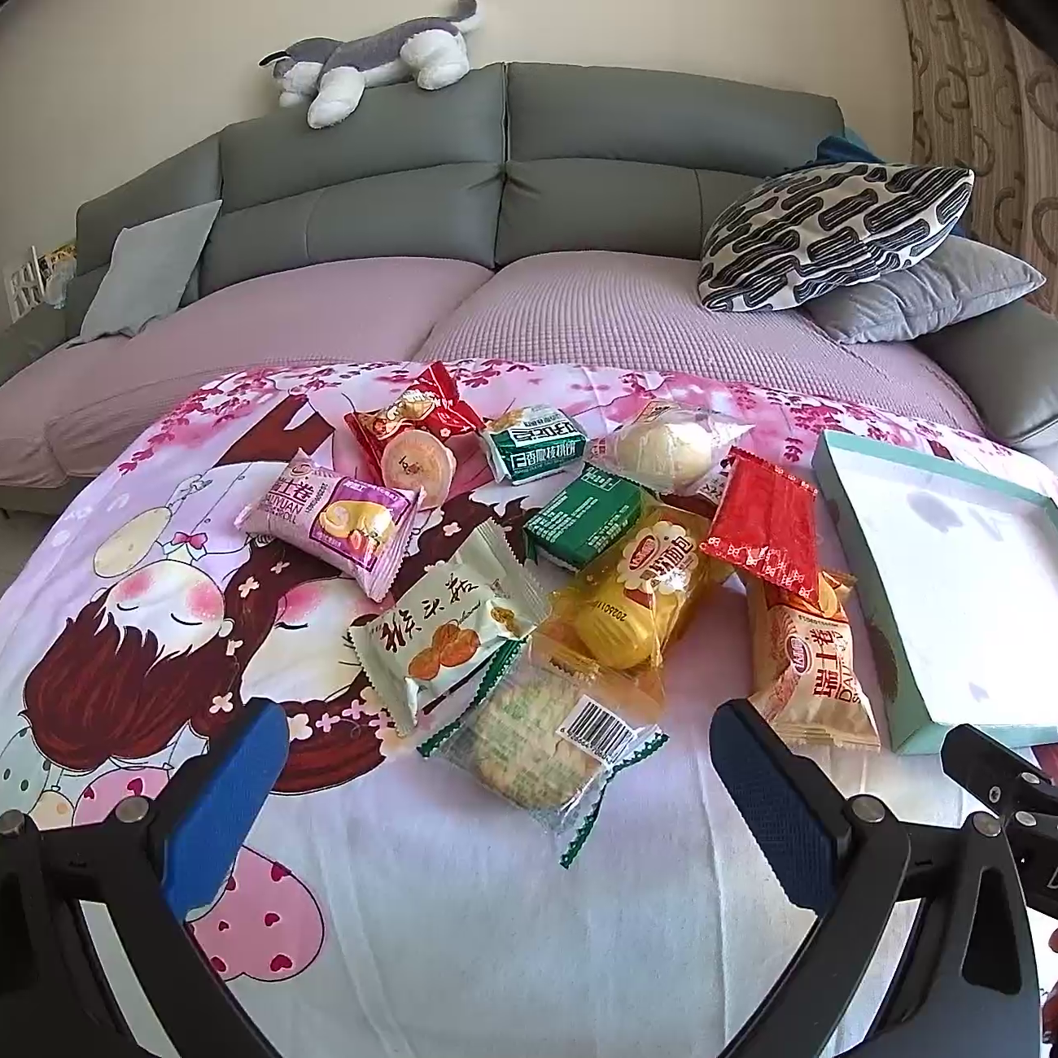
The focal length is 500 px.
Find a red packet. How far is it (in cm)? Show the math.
Location: (432, 405)
Edges: (365, 451), (458, 395)
Apparent span = √((458 - 365)² + (451 - 395)²) = 109 px
Physical span ≈ 7.4 cm
Distance = focal length × physical span / apparent span = 500 × 7.4 / 109 = 33.9 cm
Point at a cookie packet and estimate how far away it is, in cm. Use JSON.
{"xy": [554, 725], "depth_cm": 17.7}
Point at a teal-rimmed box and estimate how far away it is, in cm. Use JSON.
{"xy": [911, 725], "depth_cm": 15.2}
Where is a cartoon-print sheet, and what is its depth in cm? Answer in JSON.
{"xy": [378, 880], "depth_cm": 15.5}
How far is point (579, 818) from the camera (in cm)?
16.4
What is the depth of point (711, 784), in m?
0.172
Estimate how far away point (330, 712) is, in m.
0.208
